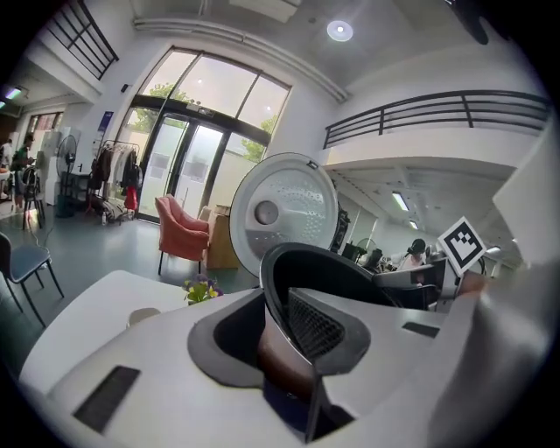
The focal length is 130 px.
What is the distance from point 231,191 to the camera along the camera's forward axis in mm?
2855

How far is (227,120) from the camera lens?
2362 millimetres

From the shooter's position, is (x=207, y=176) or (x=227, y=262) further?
(x=207, y=176)

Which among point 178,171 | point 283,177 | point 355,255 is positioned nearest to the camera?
point 283,177

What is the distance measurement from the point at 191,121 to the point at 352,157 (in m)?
3.319

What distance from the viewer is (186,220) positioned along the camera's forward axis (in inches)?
64.07

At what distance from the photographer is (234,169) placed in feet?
9.093

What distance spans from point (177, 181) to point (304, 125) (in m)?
3.221

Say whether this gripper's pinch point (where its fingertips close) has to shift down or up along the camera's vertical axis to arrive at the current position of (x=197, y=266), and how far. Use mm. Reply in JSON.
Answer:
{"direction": "down", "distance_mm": 553}

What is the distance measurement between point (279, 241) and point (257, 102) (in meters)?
3.739

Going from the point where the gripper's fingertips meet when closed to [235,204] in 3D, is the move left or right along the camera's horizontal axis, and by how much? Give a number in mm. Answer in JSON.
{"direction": "left", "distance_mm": 72}

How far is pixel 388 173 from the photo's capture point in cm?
218.6

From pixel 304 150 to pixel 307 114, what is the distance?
3.419 ft

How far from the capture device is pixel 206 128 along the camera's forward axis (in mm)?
2288

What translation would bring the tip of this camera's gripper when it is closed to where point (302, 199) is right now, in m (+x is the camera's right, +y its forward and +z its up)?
(0.049, 0.167, 0.107)

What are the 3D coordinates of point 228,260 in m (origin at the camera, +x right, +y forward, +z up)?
(-0.703, 1.885, -0.546)

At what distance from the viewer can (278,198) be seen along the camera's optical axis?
0.816ft

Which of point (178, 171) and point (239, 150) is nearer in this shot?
point (178, 171)

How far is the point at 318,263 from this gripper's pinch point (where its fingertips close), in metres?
0.093

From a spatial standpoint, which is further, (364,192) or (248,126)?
(364,192)

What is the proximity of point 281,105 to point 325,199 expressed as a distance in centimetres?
385.6

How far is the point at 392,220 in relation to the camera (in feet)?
14.872

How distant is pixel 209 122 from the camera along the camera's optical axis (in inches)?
87.51

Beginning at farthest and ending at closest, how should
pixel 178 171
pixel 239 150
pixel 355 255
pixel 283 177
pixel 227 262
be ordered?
pixel 355 255 → pixel 239 150 → pixel 178 171 → pixel 227 262 → pixel 283 177

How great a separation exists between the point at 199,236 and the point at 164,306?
3.767ft

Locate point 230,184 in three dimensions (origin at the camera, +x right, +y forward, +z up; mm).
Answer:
(-1011, 2814, 898)

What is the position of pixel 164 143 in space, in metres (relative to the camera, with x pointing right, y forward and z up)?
(-2.294, 1.996, 1.685)
